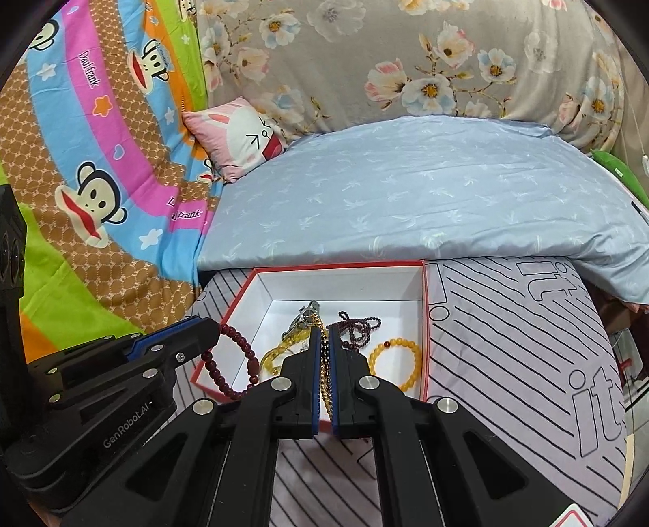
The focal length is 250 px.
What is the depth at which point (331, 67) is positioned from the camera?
2.424 ft

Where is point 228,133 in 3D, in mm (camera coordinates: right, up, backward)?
(-356, 510, -767)

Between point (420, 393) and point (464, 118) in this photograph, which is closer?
point (420, 393)

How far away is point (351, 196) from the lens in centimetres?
49.2

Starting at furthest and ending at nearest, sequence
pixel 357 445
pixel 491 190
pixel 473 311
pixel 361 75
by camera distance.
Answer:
pixel 361 75 → pixel 491 190 → pixel 473 311 → pixel 357 445

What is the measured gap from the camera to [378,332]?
0.944 feet

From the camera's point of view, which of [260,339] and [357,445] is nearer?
[357,445]

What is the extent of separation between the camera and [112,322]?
1.065 ft

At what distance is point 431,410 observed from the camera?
0.217 feet

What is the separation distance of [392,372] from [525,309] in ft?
0.619

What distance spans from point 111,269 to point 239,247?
278mm

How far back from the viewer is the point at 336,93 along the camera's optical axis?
83.2cm

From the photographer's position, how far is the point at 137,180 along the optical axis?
1.599 feet

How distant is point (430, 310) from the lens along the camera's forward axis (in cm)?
28.8

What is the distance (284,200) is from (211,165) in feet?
1.523

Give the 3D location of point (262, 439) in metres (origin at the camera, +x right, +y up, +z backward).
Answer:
(-0.016, -0.043, -0.053)

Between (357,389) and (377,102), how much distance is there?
3.523 ft
